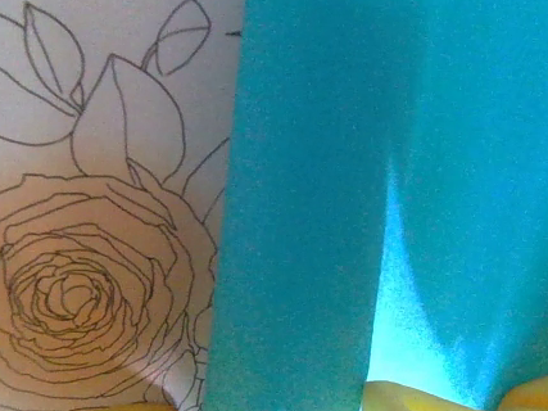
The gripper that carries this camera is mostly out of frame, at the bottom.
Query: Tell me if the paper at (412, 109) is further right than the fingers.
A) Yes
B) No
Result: A
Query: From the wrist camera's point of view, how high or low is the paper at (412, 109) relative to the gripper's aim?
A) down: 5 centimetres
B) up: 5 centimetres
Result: B
